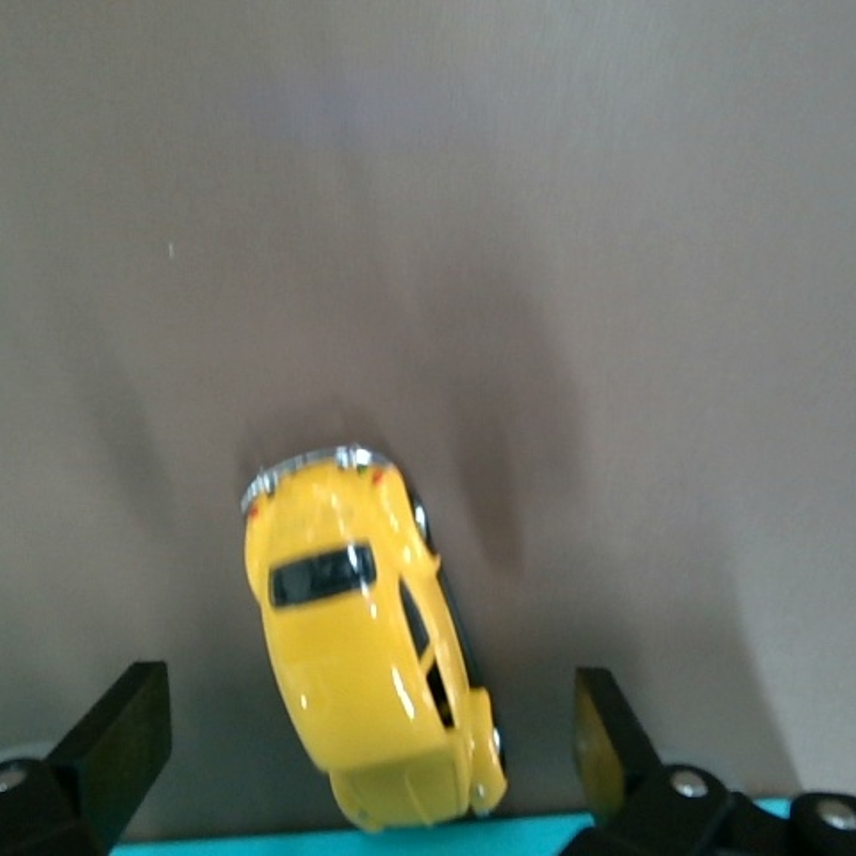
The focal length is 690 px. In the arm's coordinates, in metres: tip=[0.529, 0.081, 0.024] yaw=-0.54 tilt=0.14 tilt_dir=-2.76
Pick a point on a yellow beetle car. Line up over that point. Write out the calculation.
Yellow beetle car: at (366, 660)
Where the gripper would land: (378, 681)
Offset right in the image ≈ 0.000 m
Offset up in the image ≈ 0.012 m
Image right, in the arm's axes = (cos(yaw), sin(yaw)) = (cos(-0.54), sin(-0.54)) = (0.858, -0.514)
Image up, in the arm's axes = (-sin(yaw), cos(yaw)) = (0.514, 0.858)
Move = offset right × image right + offset up × image up = 0.000 × (0.858, -0.514) + 0.012 × (0.514, 0.858) = (0.006, 0.010) m
Goal = tip + move = (0.529, 0.081) + (0.006, 0.010) = (0.535, 0.091) m
Length of the move = √(0.006² + 0.010²) = 0.012 m
Already lined up (within 0.02 m)? 0.012 < 0.02, so yes
